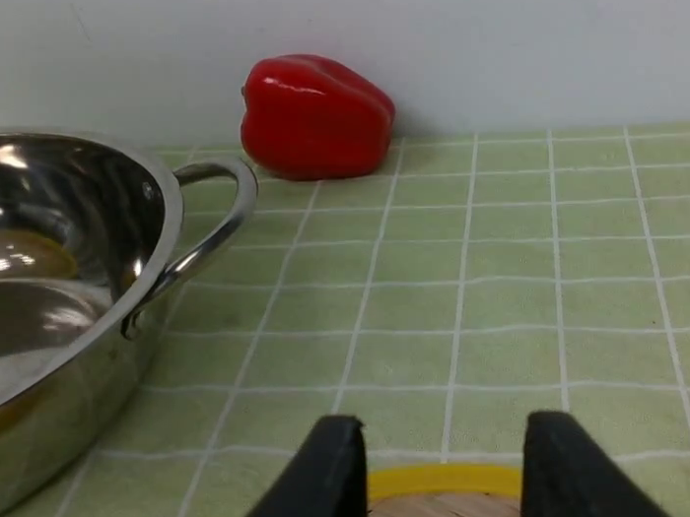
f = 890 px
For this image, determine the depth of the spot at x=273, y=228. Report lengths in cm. 49.8 cm.
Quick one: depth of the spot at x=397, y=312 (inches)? 16.2 in.
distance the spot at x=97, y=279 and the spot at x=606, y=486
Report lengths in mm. 396 mm.
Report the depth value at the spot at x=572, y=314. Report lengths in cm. 38.6 cm.
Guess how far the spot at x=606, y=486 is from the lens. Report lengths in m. 0.092 m.
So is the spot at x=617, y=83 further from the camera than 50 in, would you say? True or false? False.
